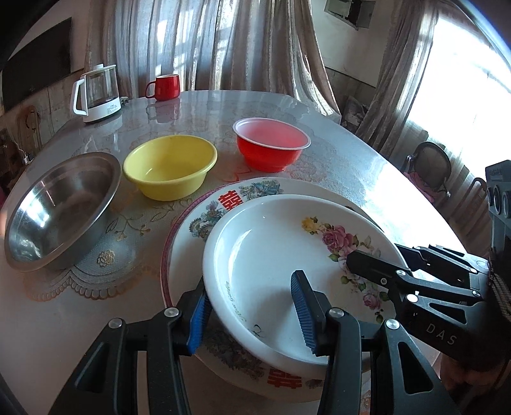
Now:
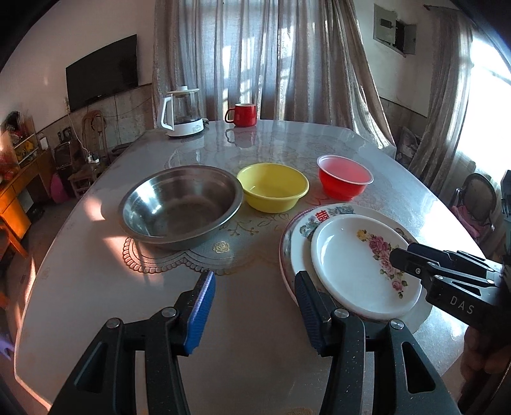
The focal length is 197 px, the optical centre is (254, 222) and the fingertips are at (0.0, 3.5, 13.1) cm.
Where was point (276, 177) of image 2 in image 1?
[180, 153]
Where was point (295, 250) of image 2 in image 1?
[179, 260]
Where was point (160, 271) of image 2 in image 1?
[51, 297]
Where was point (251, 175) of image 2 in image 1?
[147, 154]
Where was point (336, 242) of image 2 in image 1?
[255, 240]
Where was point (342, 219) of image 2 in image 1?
[264, 203]
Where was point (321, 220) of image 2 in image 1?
[228, 206]
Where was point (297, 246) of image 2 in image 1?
[182, 254]
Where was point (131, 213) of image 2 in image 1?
[16, 234]
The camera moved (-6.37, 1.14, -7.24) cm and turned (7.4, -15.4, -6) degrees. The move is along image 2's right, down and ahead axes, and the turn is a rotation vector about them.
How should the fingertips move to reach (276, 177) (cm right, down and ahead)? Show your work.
In image 1: (180, 153)
Lens distortion: too large to triangulate
Depth ≈ 35.1 cm
Right of the camera ≈ 4.1 cm
Down from the camera ≈ -8.1 cm
Offset = (right, down, depth) − fingertips = (4.1, -8.1, 35.1) − (0.0, 3.5, 13.1) = (4.1, -11.6, 22.0) cm
Between the fingers? no
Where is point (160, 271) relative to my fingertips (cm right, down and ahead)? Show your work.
In image 1: (51, 297)
Lens distortion: too large to triangulate
Depth ≈ 21.9 cm
Right of the camera ≈ -11.6 cm
Down from the camera ≈ 6.1 cm
Offset = (right, down, depth) − fingertips = (-11.6, 6.1, 21.9) − (0.0, 3.5, 13.1) = (-11.6, 2.6, 8.8) cm
Between the fingers? no
